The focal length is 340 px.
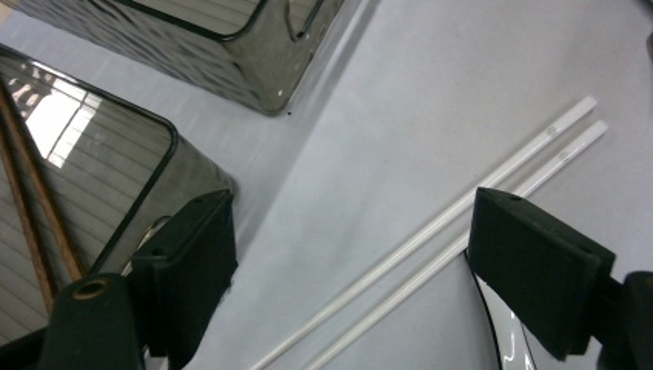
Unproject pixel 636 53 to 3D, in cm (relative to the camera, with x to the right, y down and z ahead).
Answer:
(18.4, -7.8, 19.7)

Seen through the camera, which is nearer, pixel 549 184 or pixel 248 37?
pixel 248 37

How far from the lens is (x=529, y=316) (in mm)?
79

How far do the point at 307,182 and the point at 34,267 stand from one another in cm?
16.9

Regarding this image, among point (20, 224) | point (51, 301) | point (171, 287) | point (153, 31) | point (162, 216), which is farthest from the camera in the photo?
point (20, 224)

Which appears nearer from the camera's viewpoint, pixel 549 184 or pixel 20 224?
pixel 549 184

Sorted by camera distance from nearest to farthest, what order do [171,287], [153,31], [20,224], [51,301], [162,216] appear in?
[171,287] → [162,216] → [153,31] → [51,301] → [20,224]

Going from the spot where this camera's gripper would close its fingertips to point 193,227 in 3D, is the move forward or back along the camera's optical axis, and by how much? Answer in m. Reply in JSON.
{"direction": "back", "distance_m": 0.038}

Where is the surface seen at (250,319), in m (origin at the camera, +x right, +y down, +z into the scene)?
(-0.042, 0.074, 0.184)

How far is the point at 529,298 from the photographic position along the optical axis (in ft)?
0.257

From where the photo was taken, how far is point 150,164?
0.211 meters

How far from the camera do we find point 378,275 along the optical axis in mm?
183

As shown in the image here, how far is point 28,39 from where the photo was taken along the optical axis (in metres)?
0.247

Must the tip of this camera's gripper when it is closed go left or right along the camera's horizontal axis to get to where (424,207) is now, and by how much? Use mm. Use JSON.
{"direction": "right", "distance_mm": 46}

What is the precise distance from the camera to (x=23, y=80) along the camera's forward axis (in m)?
0.235

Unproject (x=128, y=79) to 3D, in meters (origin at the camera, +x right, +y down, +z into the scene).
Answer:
(-0.137, -0.073, 0.230)

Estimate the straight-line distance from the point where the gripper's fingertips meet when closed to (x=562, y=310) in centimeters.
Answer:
6.2

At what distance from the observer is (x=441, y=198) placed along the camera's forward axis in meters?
0.189

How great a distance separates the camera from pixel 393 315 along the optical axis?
0.580 ft

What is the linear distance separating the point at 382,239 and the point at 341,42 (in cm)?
13.1

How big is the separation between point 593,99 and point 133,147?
28.3cm

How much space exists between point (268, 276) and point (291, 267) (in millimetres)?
14

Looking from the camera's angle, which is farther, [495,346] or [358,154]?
[358,154]

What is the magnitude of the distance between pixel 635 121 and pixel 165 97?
286mm

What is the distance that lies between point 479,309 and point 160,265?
0.540 ft

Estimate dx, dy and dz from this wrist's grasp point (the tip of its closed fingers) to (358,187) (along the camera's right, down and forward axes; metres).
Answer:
(0.009, -0.006, 0.082)

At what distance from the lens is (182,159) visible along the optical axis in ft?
0.452
